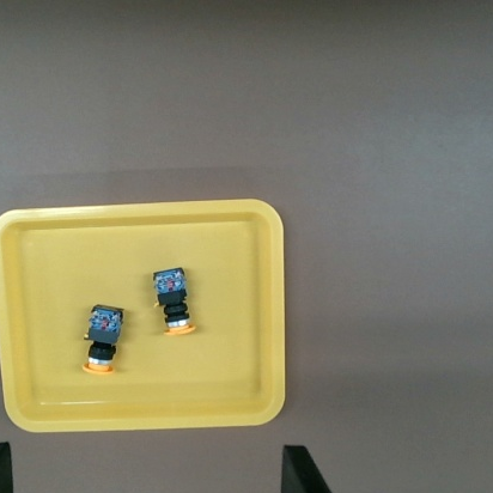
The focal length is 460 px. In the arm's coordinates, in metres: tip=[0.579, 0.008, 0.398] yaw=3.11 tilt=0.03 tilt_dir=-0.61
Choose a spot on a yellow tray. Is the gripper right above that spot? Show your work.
Yellow tray: pixel (61, 260)
Where the gripper would land: (179, 309)
Error right in the image ≈ -0.141 m
Error up in the image ≈ 0.057 m
Image right, in the arm's axes = (cos(yaw), sin(yaw)) = (cos(3.11), sin(3.11)) = (-1.000, 0.032)
Image up, in the arm's axes = (-sin(yaw), cos(yaw)) = (-0.032, -1.000)
Move = error right × image right + error up × image up = -0.141 × (-1.000, 0.032) + 0.057 × (-0.032, -1.000) = (0.139, -0.062) m
New position = tip + move = (0.579, 0.008) + (0.139, -0.062) = (0.718, -0.054) m
Length of the move = √(0.139² + (-0.062)²) = 0.152 m
Lined up (within 0.02 m)? 0.152 ≥ 0.02, so no
